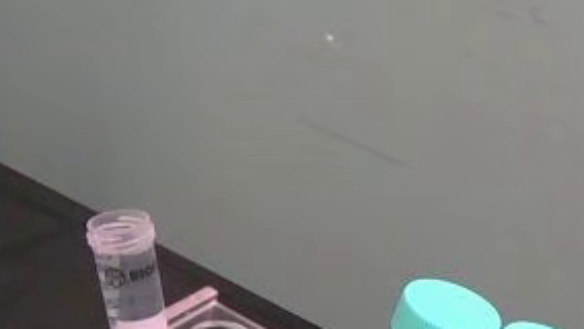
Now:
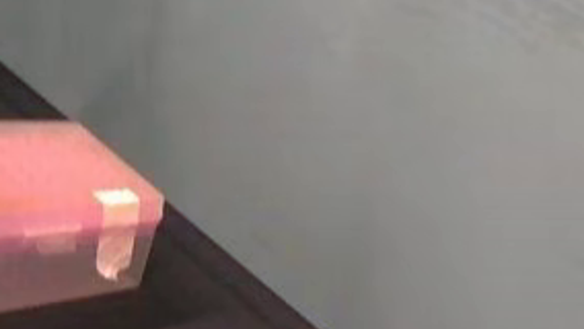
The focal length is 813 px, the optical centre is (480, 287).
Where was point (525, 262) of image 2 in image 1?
[255, 132]
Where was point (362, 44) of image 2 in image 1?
out of view
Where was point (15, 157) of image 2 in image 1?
out of view
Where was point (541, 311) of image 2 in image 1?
[279, 177]
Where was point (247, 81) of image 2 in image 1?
out of view
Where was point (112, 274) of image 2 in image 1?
out of view
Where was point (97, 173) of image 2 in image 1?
out of view
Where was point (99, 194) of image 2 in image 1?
out of view
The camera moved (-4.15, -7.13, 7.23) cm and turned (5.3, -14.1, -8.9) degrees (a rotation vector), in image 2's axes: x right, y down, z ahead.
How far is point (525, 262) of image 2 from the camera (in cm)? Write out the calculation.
Same point in image 1: (255, 132)
Lens distortion: small
Corrected for the turn = (255, 132) rotated by (-5.3, 14.1, 8.9) degrees = (481, 196)
Parallax in y = 196 - 262 = -66 px
Pixels from centre = 196 - 287 = -91 px
Depth = (focal length * move down - pixels from centre * move ahead) / parallax = (813 * (-7.13) - (-91) * 7.23) / (-66) = (-5796.69 - (-657.93)) / (-66) = -5138.76 / (-66) = 77.9 cm
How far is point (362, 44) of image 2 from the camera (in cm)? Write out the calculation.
Same point in image 1: out of view, so can't triangulate
Estimated depth ≈ 81.3 cm
